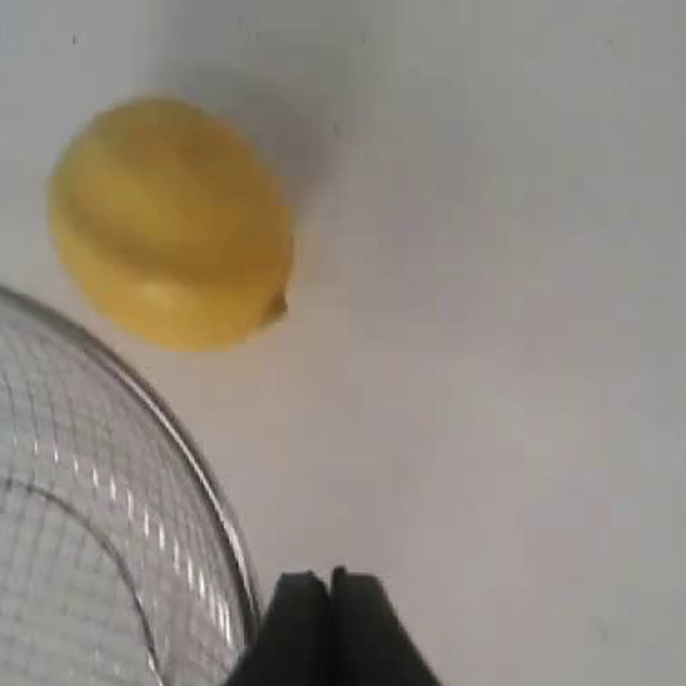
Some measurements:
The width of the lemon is sixty-three millimetres.
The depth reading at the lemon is two hundred six millimetres.
